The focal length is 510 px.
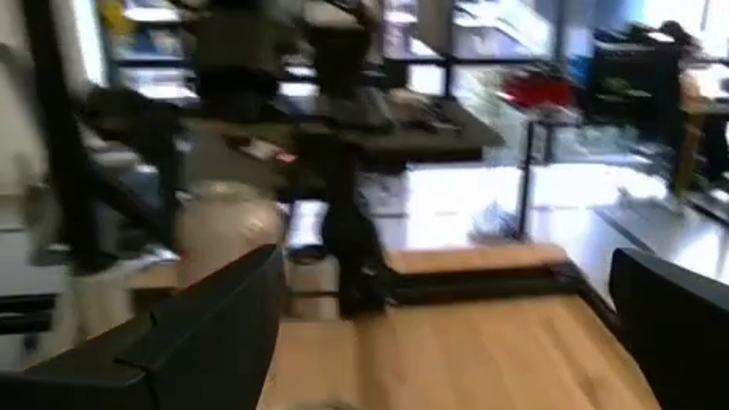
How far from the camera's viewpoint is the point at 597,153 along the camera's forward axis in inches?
147.46

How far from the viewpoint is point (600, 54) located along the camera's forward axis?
6.936 ft

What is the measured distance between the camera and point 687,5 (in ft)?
11.17

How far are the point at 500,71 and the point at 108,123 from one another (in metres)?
2.80

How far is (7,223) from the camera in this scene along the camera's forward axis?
3.08 metres

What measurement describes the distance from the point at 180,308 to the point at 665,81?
2.60 metres

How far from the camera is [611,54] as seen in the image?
83.23 inches

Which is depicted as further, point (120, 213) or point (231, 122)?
point (120, 213)

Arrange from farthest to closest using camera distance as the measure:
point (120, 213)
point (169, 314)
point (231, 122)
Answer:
point (120, 213)
point (231, 122)
point (169, 314)

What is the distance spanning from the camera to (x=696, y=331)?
76mm

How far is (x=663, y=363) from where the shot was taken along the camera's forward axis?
86mm

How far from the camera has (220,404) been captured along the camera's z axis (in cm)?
8.1

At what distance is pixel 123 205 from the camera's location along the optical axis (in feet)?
2.33

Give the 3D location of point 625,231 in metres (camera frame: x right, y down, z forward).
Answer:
(1.583, 0.159, 2.966)

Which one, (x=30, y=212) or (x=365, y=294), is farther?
(x=30, y=212)

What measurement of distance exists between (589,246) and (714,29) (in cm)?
216.5

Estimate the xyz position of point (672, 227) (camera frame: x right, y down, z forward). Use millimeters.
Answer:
(1890, 143, 2966)

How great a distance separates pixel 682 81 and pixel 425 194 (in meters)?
1.72

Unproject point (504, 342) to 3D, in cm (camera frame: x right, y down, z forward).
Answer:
(19.6, 19.1, 70.6)

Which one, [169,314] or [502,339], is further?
[502,339]

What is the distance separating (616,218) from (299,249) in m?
3.01

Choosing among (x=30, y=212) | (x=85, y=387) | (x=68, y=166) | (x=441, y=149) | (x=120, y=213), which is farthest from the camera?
(x=30, y=212)

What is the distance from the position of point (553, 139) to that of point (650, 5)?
1.17 metres
